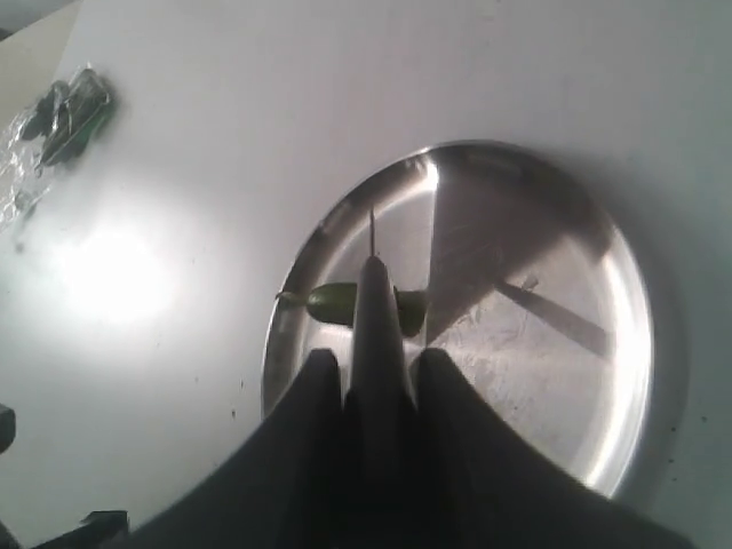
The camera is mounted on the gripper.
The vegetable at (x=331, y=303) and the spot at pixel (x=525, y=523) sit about 327 mm from each other.
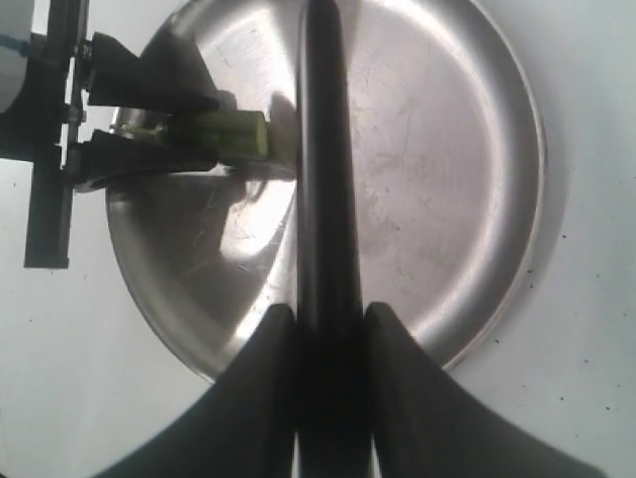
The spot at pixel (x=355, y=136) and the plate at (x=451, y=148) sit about 55 mm from each other.
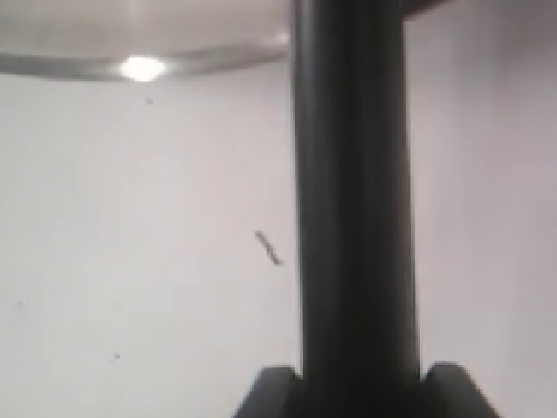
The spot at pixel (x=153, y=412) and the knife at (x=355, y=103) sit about 109 mm from each other.
